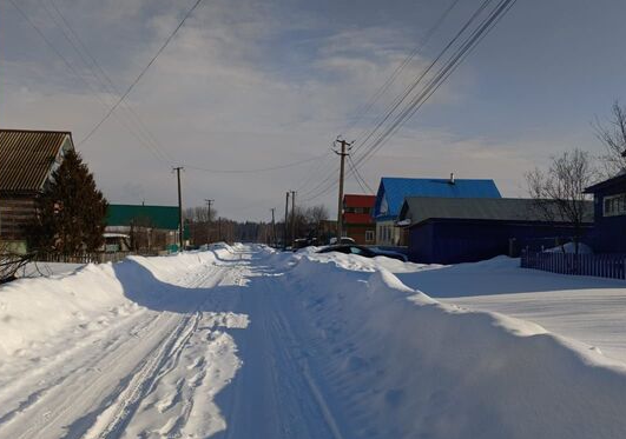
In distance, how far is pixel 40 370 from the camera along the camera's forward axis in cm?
634

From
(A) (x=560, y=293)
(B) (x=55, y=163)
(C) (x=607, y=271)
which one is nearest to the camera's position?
(A) (x=560, y=293)

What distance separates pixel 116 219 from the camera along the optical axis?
74766 millimetres

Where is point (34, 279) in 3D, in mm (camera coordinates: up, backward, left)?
(-1263, -10338, 5839)

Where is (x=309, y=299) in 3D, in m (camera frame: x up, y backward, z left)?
(-2.34, -14.66, 0.11)

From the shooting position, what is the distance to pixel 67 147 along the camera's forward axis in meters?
31.6

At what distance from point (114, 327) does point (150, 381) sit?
4055mm

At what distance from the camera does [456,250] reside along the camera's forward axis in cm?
3250

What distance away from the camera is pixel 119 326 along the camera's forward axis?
32.1 feet

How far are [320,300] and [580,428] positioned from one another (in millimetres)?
11013

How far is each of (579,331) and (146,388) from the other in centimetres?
621

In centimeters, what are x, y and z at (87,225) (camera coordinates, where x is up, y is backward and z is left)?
(-33, -2688, 1218)

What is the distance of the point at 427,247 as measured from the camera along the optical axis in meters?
33.5

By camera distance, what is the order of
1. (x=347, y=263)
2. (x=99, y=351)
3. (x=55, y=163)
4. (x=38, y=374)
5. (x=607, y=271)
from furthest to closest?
(x=55, y=163)
(x=347, y=263)
(x=607, y=271)
(x=99, y=351)
(x=38, y=374)

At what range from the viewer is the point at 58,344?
7.85 meters

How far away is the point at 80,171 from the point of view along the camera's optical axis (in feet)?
87.9

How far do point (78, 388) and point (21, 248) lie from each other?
22260mm

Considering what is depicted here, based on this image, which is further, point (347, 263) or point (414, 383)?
point (347, 263)

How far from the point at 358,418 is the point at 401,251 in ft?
123

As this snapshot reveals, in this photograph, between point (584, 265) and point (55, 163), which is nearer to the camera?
point (584, 265)

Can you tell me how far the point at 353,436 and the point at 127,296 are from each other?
35.6 ft

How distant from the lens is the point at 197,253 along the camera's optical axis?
4042 centimetres
